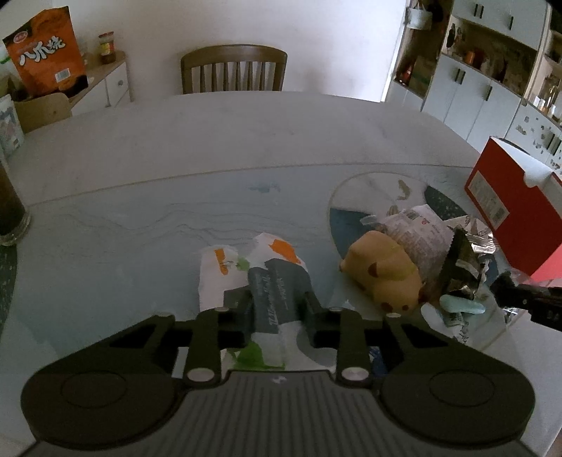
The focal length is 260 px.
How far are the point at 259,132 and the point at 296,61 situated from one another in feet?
3.049

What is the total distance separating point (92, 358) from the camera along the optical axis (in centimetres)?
5.6

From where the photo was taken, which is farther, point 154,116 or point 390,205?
point 154,116

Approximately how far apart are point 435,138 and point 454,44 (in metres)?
2.465

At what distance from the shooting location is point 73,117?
1.402ft

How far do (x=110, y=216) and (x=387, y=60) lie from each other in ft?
4.830

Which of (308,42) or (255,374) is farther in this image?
(308,42)

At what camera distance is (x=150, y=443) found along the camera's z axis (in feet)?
0.112

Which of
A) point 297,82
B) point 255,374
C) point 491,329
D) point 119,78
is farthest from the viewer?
point 297,82

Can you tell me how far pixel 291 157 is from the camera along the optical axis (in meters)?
0.360

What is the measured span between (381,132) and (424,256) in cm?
35.0

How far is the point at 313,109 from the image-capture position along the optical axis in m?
0.499

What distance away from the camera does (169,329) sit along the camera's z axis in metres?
0.085

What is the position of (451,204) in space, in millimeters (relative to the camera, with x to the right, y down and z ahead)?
(268, -48, 341)

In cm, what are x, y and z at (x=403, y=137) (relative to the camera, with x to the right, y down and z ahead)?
(25.8, -20.1, 47.3)

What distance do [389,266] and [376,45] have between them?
136.4 centimetres

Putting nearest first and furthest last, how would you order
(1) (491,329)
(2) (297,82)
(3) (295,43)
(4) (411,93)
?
(1) (491,329), (3) (295,43), (2) (297,82), (4) (411,93)

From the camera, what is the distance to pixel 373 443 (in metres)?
0.036

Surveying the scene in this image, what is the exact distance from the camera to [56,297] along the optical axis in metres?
0.180

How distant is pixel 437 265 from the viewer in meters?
0.210

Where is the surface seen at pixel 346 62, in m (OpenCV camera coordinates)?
(0.346, -0.873, 1.087)

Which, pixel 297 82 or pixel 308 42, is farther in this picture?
pixel 297 82

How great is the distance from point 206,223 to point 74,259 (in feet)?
0.490
